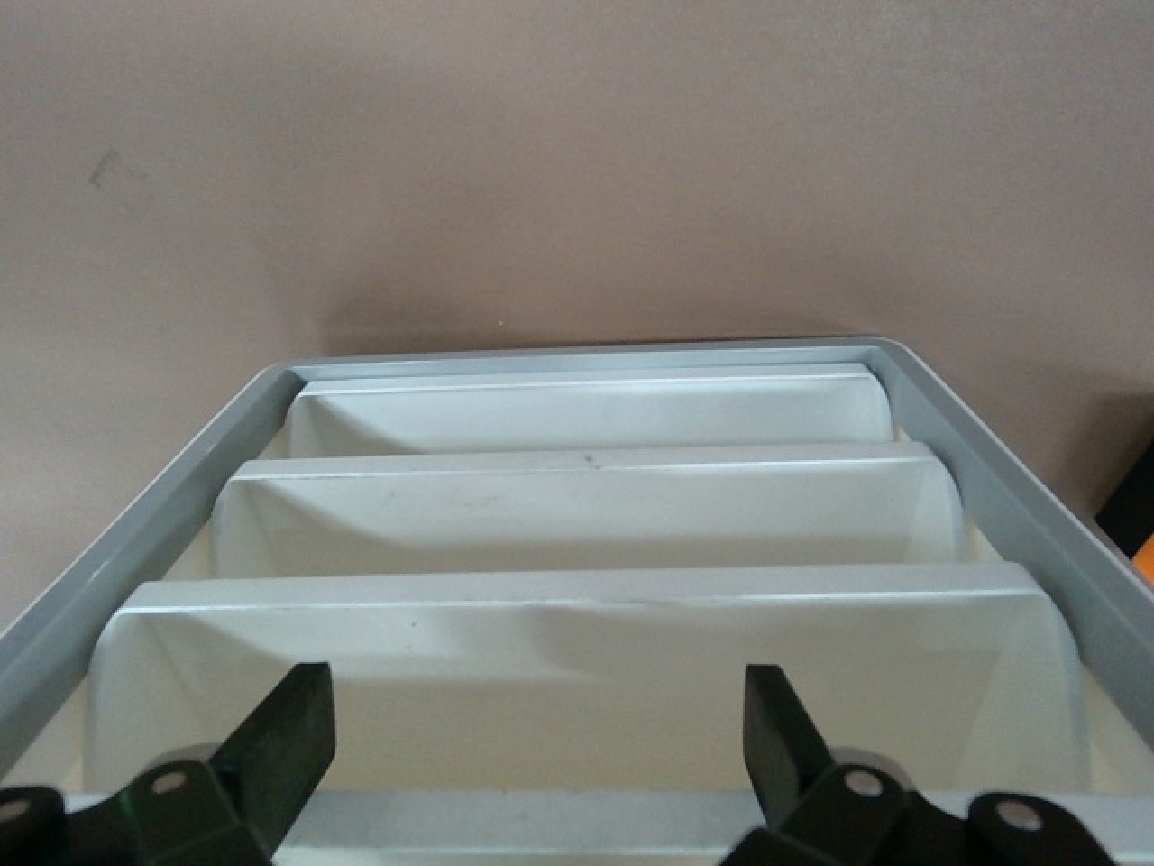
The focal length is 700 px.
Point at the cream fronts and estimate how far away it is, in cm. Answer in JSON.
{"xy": [577, 623], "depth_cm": 18.7}
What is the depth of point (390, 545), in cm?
26.5
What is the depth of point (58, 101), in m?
0.282
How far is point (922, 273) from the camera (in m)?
0.294
